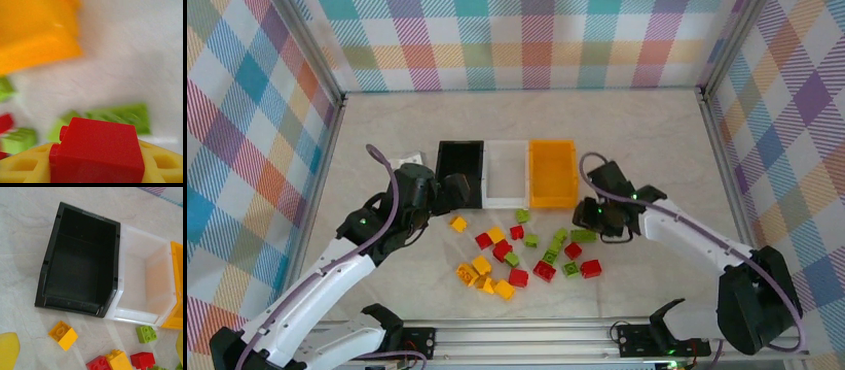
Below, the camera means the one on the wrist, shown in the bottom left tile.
what sideways move puts the gripper in line with the lone yellow lego at (63,335)?
[1] left by 5 cm
[2] right by 5 cm
[1]
How far do the fingertips need to slide left or right to match up with the white bin at (136,316)?
[1] left by 8 cm
[2] right by 8 cm
[2]
Tell the distance of the fingers tips to the black bin at (76,304).
[1] 28 cm
[2] 17 cm
[2]
